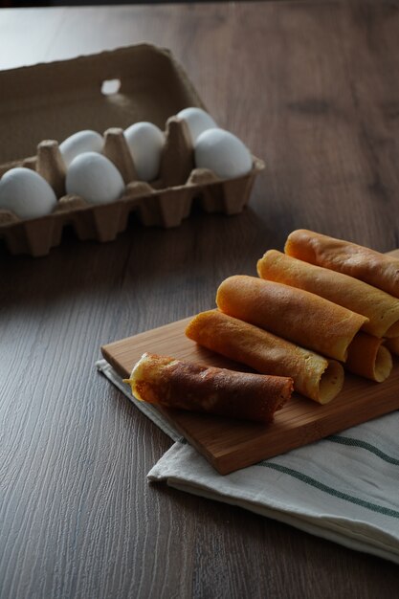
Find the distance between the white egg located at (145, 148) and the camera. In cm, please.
125.1 cm

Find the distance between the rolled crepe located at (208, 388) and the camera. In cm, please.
91.5 cm

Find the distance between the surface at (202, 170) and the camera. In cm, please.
121.7 cm

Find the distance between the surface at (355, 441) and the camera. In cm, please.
92.2 cm

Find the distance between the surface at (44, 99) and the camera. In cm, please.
137.6 cm

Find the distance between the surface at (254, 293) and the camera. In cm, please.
99.1 cm

